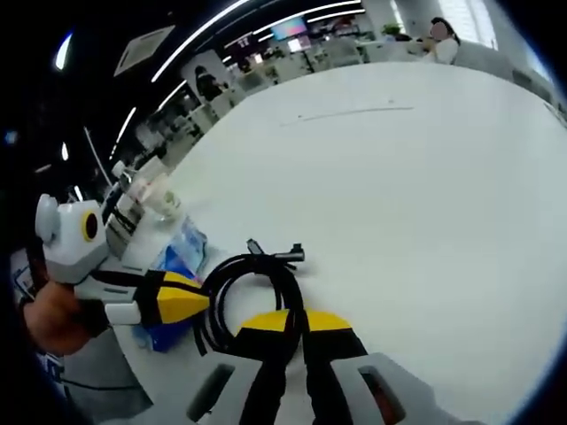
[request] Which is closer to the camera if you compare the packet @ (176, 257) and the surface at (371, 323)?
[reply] The surface at (371, 323).
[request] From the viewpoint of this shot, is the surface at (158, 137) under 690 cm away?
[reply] Yep.
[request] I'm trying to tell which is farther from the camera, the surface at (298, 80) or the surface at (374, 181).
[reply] The surface at (298, 80).
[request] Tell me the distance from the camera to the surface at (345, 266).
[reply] 15.0 cm.
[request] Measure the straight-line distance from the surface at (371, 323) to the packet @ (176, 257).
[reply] 21.2 cm.
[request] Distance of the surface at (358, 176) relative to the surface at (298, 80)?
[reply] 78.1 cm.
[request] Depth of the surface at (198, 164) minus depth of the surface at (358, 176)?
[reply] 27.1 cm.
